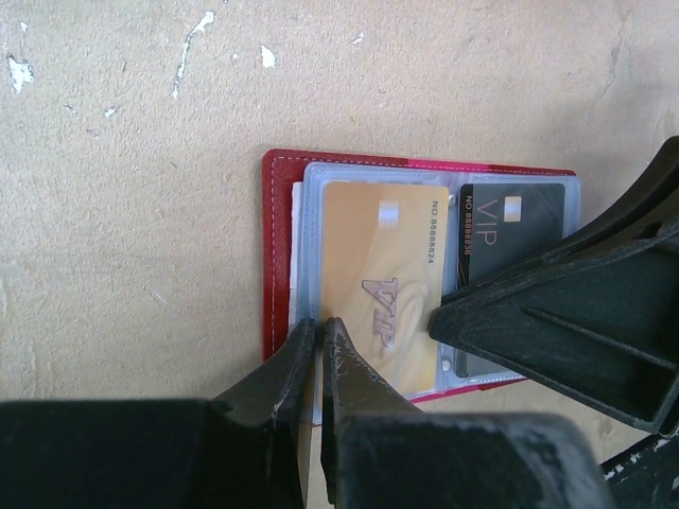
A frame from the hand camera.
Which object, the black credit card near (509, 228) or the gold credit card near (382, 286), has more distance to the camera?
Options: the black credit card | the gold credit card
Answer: the black credit card
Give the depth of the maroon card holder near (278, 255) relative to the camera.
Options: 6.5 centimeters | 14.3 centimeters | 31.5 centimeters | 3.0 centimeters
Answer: 14.3 centimeters
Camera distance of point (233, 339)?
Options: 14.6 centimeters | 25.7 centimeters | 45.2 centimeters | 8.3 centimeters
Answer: 14.6 centimeters
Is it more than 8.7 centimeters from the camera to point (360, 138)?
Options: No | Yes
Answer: Yes
